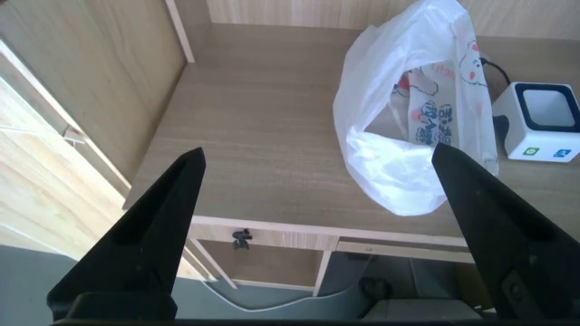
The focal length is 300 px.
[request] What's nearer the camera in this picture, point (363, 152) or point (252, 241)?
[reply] Point (363, 152) sits closer.
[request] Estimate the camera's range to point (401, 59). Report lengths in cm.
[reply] It's about 37.6 cm away.
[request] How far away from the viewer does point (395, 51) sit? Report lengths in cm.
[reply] It's 37.3 cm away.
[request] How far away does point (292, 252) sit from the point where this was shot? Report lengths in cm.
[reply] About 98.8 cm from the camera.
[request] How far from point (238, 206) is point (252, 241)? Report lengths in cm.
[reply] Just about 10.4 cm.
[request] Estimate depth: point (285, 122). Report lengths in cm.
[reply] Around 51.2 cm.
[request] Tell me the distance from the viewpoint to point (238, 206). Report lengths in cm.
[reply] 42.2 cm from the camera.
